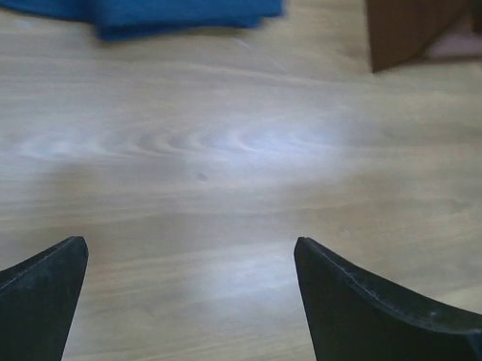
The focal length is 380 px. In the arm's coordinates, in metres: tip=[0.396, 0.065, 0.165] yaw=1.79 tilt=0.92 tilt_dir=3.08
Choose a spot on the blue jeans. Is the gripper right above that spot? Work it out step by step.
Blue jeans: pixel (129, 0)
Spot straight below the gripper: (132, 222)
Gap right in the image: about -0.009 m
Gap up in the image: about 0.141 m
Image right, in the arm's axes = (cos(yaw), sin(yaw)) = (cos(1.79), sin(1.79)) = (-0.217, 0.976)
Image up, in the arm's axes = (-sin(yaw), cos(yaw)) = (-0.976, -0.217)
Move = gap right * image right + gap up * image up = -0.009 * (-0.217, 0.976) + 0.141 * (-0.976, -0.217) = (-0.136, -0.039) m
New position = tip + move = (0.396, 0.065) + (-0.136, -0.039) = (0.260, 0.026) m
Length of the move = sqrt((-0.136)^2 + (-0.039)^2) = 0.141 m
Lined up (within 0.02 m)? 0.141 >= 0.02, so no
